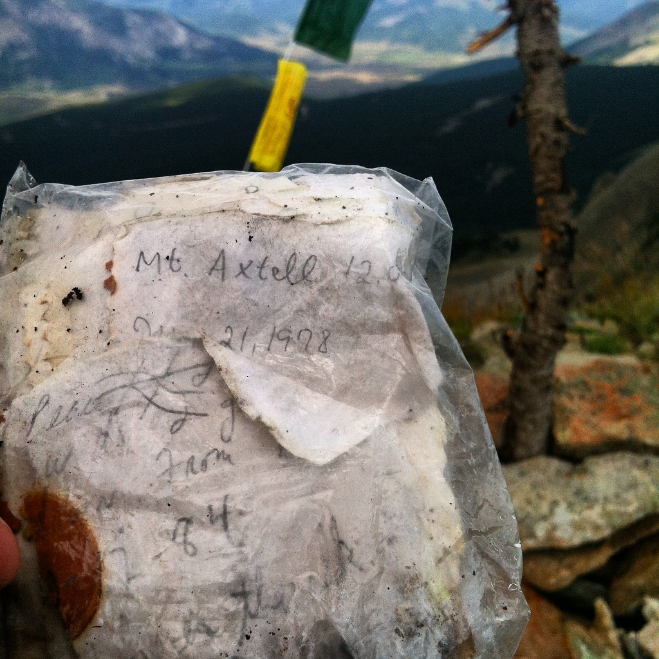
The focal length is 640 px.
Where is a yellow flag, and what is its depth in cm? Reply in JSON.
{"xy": [278, 117], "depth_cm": 101.0}
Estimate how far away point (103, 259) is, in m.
0.54
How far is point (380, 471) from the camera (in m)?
0.51
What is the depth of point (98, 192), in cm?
58.0
